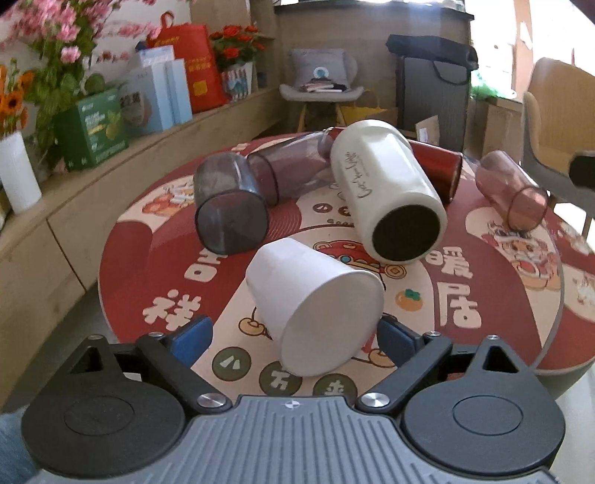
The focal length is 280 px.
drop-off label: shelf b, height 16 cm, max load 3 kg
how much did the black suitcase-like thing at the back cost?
i can't tell its price from the photo.

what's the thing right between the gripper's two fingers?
it's a white paper cup lying on its side.

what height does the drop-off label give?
the label gives a height of 16 cm.

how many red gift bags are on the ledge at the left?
just one

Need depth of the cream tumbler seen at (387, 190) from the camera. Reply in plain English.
In camera coordinates, the cream tumbler seen at (387, 190) has a depth of 184 millimetres.

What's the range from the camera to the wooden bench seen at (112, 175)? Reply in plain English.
By my estimate, the wooden bench seen at (112, 175) is 601 millimetres from the camera.

